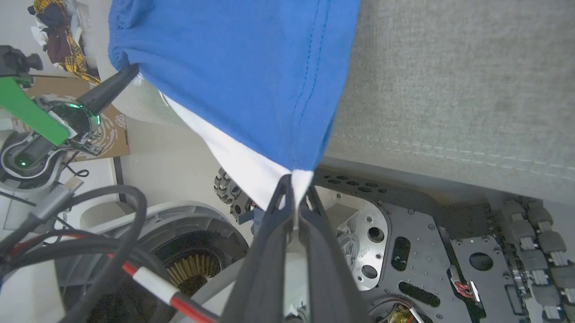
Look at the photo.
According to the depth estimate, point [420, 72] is 4.1 inches from the camera.
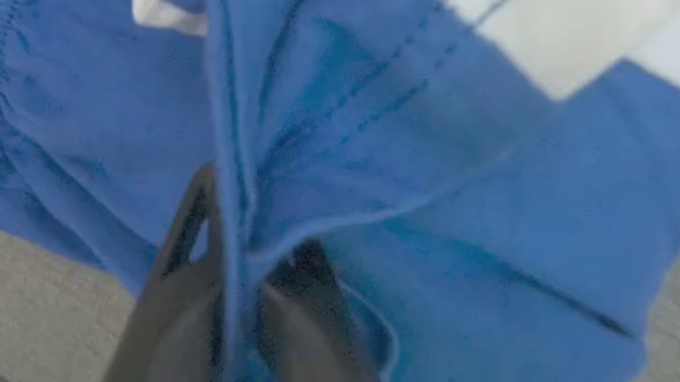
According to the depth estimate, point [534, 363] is 4.4 inches from the camera.
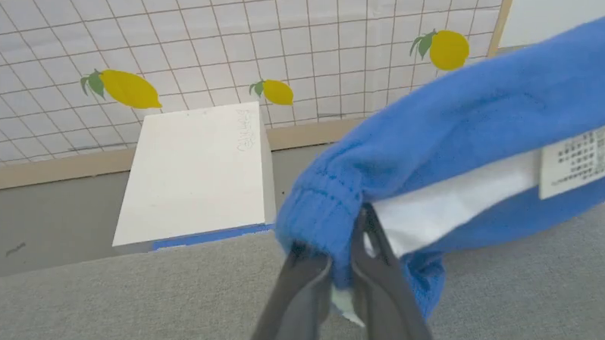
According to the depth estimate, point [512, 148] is 4.0 inches from the camera.
